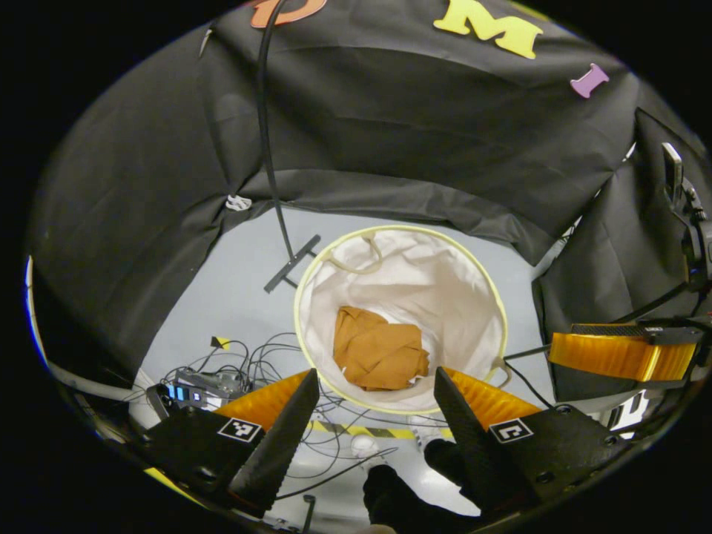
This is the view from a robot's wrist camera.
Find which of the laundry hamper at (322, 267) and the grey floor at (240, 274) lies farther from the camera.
the grey floor

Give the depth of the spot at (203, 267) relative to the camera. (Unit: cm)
87.8 cm

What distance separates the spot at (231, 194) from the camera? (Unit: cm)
88.4 cm

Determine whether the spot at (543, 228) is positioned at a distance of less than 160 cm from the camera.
yes

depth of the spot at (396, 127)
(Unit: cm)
66.0 cm

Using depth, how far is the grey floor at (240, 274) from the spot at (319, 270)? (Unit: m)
0.577 m

